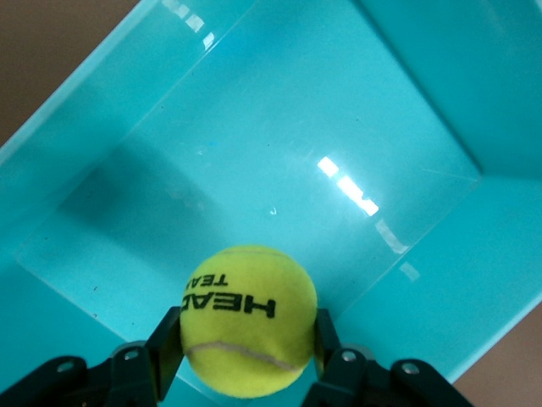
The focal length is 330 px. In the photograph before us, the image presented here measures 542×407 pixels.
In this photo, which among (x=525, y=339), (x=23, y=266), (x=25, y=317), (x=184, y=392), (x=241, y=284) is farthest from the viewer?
(x=525, y=339)

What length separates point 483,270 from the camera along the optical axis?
21.4 cm

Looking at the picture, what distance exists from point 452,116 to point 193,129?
0.632 ft

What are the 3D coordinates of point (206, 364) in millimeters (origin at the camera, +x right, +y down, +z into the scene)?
(-26, 61, 125)

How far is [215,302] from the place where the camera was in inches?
4.89

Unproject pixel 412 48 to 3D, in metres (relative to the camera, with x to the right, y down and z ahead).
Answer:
(0.096, -0.107, 0.223)

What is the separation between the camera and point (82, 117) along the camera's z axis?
0.150 meters

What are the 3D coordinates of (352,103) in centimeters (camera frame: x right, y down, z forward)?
(5.9, -7.4, 24.1)

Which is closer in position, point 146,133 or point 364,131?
point 146,133

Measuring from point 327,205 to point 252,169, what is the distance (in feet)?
0.211

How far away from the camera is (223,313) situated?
0.122m

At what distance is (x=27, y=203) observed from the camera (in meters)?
0.179

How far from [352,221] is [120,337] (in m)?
0.200

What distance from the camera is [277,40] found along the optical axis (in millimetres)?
223

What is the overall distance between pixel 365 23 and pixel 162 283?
9.44 inches

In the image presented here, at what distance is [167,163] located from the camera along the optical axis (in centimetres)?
22.8

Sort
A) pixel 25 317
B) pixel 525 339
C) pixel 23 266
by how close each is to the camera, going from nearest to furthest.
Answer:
1. pixel 25 317
2. pixel 23 266
3. pixel 525 339

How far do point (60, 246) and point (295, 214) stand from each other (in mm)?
169

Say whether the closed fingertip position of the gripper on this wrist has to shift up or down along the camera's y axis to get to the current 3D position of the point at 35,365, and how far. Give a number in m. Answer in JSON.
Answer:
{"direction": "down", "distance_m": 0.031}

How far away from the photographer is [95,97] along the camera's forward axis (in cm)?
14.4

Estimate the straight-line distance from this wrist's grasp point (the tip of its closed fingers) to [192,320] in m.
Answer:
0.045

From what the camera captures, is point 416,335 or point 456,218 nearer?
point 416,335

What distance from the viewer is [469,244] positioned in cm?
23.5

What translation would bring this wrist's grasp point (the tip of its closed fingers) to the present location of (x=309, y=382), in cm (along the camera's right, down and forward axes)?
(3.9, 7.5, 8.3)

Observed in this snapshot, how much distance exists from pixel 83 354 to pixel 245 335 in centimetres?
15.6

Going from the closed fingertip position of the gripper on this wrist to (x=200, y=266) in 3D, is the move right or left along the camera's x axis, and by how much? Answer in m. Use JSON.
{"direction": "left", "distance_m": 0.021}
